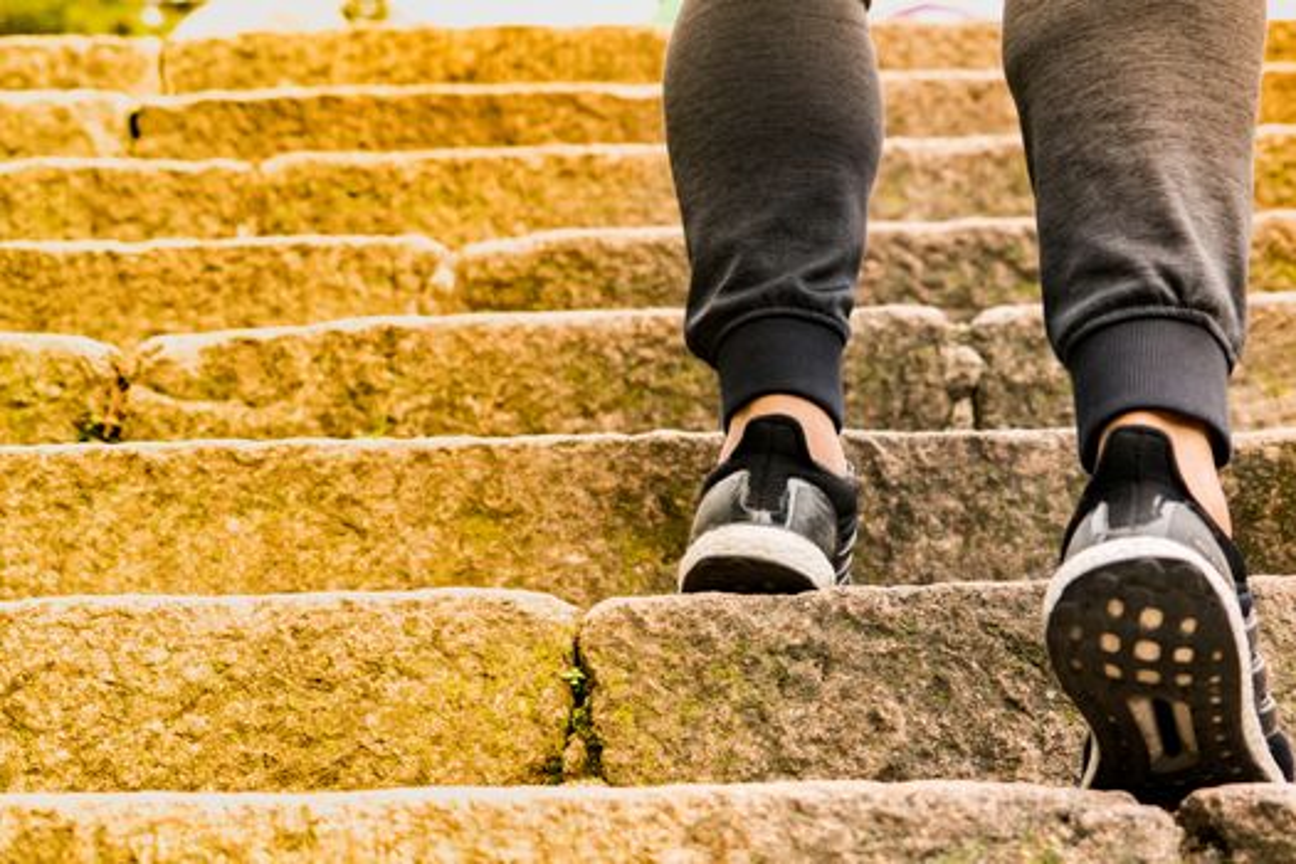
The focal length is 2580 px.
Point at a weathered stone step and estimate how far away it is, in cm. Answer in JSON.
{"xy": [509, 373], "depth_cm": 229.1}
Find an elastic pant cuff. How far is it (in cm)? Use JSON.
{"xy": [1151, 378], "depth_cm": 154.6}
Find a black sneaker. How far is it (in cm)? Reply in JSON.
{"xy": [1158, 635], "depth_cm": 149.0}
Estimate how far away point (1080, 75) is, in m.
1.628
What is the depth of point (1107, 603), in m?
1.500
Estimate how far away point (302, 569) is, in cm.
202.5
